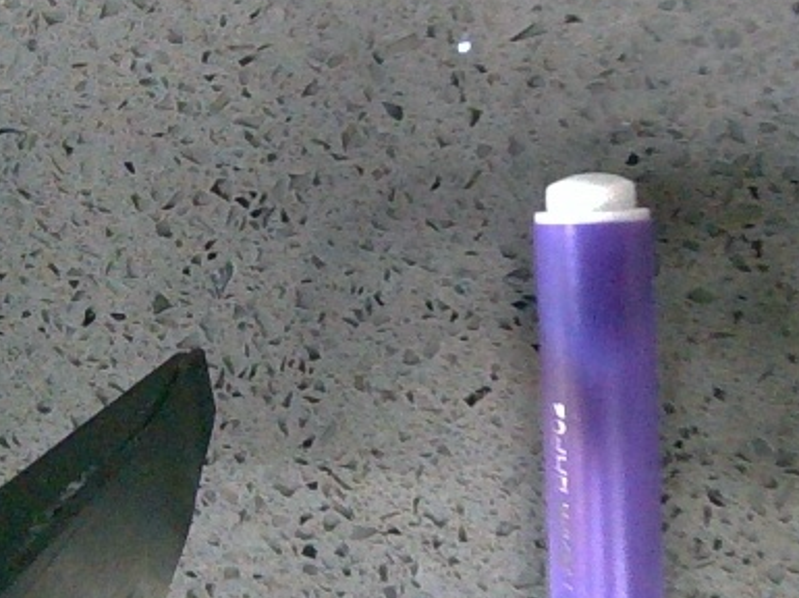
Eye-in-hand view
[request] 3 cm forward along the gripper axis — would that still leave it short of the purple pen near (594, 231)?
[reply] no
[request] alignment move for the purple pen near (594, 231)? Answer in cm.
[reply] right by 0.9 cm, then up by 1.3 cm
